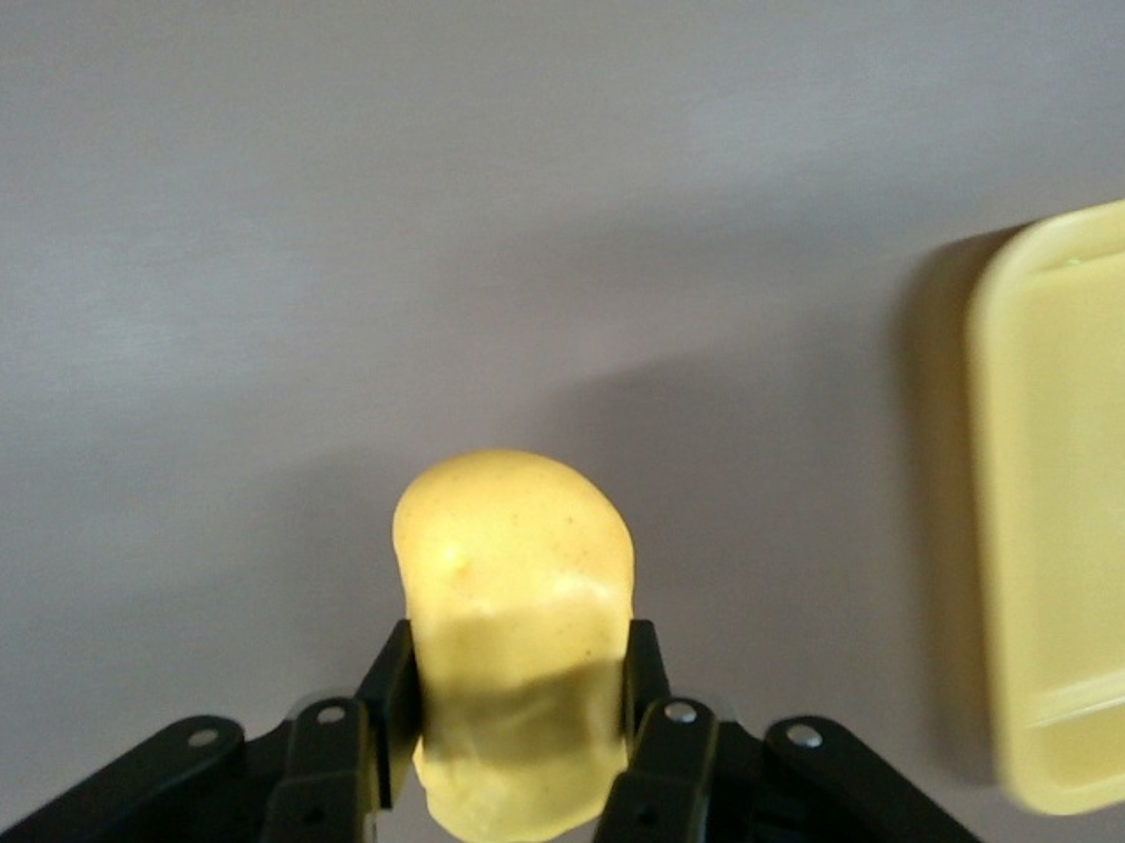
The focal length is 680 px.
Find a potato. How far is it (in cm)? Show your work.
Position in the image: (514, 596)
Opposite edges: (413, 646), (626, 646)
Span in the image = 626 − 413 = 213 px
True span ≈ 4.2 cm
Distance from the camera = focal length × true span ÷ span in the image = 680 × 4.2 ÷ 213 = 13.4 cm
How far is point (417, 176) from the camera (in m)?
0.228
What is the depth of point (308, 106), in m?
0.219
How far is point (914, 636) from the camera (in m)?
0.294
